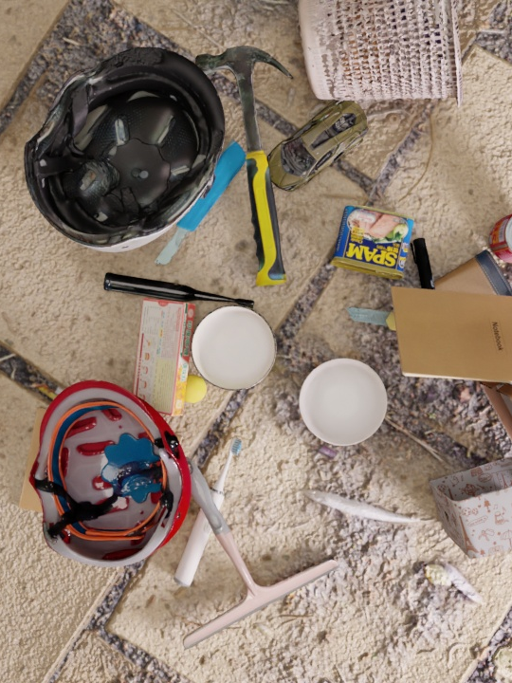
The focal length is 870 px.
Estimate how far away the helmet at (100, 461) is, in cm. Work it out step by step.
Edges: (104, 381), (104, 567)
True size across the view ≈ 24.8 cm
Size in pixels = 567 − 381 = 186 px
Distance from the camera = focal length × true size ÷ size in pixels = 870 × 24.8 ÷ 186 = 116.0 cm
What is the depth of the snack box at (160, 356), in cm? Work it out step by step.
Edges: (170, 300), (158, 411)
True size across the view ≈ 15.5 cm
Size in pixels = √((170 − 158)² + (411 − 300)²) = 112 px
Distance from the camera = focal length × true size ÷ size in pixels = 870 × 15.5 ÷ 112 = 120.4 cm
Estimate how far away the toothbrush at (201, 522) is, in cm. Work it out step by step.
Edges: (237, 438), (182, 586)
True size across the view ≈ 22.3 cm
Size in pixels = √((237 − 182)² + (586 − 438)²) = 158 px
Distance from the camera = focal length × true size ÷ size in pixels = 870 × 22.3 ÷ 158 = 122.8 cm
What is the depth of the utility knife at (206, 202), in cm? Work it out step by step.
Edges: (241, 147), (158, 264)
True size across the view ≈ 20.1 cm
Size in pixels = √((241 − 158)² + (264 − 147)²) = 143 px
Distance from the camera = focal length × true size ÷ size in pixels = 870 × 20.1 ÷ 143 = 122.3 cm
